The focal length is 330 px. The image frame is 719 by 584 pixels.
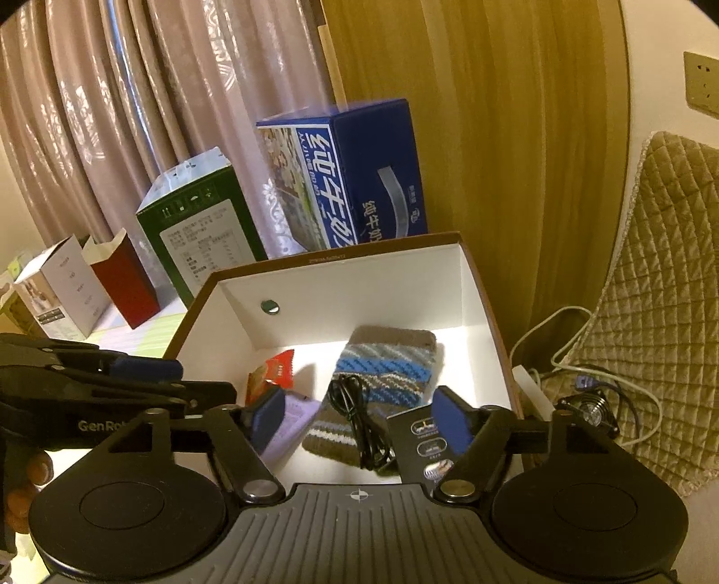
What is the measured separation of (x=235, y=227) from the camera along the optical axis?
36.4cm

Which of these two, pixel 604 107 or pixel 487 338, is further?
pixel 604 107

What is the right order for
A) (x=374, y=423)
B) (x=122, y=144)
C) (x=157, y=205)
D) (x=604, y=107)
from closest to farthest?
(x=374, y=423) < (x=157, y=205) < (x=604, y=107) < (x=122, y=144)

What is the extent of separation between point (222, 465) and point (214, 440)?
1.1 cm

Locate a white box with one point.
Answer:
[63, 293]

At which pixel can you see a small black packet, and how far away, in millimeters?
[418, 444], 181 millimeters

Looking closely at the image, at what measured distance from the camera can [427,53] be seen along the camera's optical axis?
34.6cm

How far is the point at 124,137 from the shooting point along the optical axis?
1.015 meters

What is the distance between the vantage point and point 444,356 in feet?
1.058

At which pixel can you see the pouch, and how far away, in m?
(383,372), 0.296 m

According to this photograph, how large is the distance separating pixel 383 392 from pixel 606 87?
1.936 feet

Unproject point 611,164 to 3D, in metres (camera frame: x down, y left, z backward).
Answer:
(-0.265, -0.455, -0.435)

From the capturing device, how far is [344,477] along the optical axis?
0.822 feet

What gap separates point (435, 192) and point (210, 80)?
42.15 inches

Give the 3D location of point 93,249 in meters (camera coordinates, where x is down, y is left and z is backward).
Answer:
(-0.102, 0.438, -0.423)

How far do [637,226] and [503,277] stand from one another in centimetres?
27.4

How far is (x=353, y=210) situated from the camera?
0.315 metres

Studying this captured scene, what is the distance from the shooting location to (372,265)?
298 millimetres

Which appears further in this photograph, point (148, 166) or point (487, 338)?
point (148, 166)

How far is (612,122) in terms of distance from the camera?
38.5 centimetres
